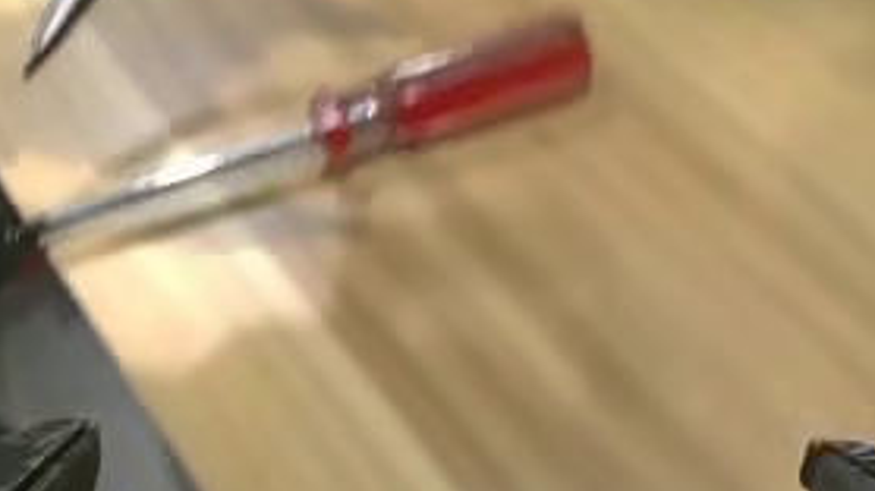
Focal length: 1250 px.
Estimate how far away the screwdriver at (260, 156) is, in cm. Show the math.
Physical span ~ 17.9 cm
Edges: (23, 237), (587, 47)
Span in pixels = sqrt((587 - 23)**2 + (237 - 47)**2) = 595 px
Depth = focal length * physical span / span in pixels = 1250 * 17.9 / 595 = 37.6 cm
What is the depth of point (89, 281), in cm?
36.7
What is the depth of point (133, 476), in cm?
102.4
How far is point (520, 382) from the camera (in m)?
0.33
